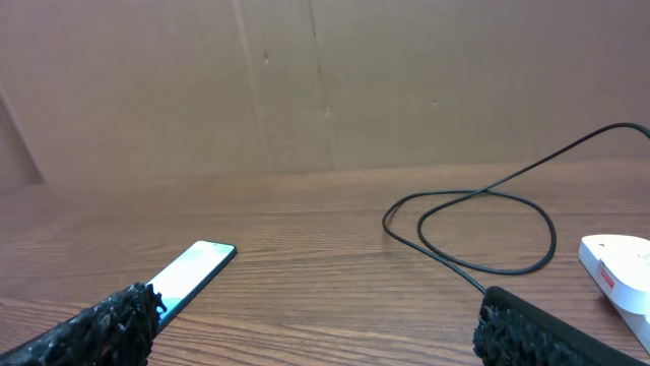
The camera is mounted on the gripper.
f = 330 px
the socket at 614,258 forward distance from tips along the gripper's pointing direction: 0.155 metres
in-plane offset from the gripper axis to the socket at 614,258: right: 0.247 metres; down: 0.103 metres
